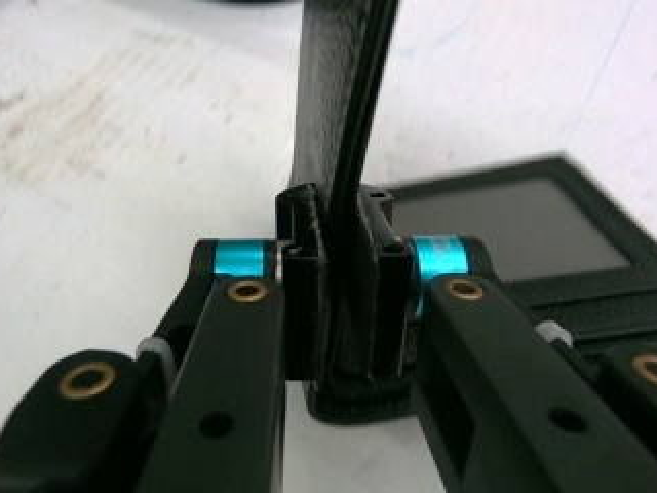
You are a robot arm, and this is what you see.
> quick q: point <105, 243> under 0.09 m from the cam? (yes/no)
No.
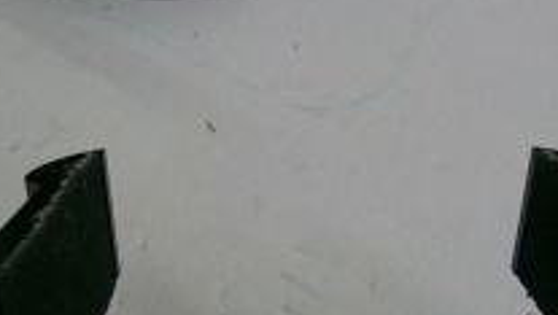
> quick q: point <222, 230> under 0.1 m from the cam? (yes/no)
No.
